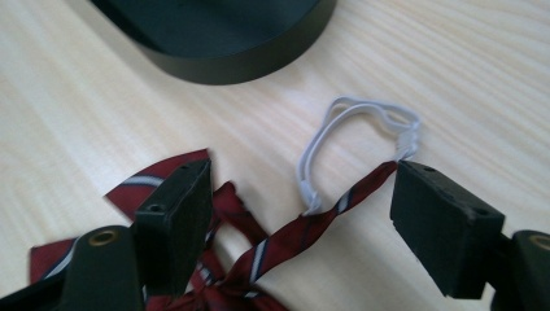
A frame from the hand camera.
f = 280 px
Question: Check whether the camera can see a red strap.
Answer: Yes

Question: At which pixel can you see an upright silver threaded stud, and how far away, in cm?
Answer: Not in the image

Question: What's the depth to the spot at [379, 130]? Use cm.
Answer: Approximately 16.1 cm

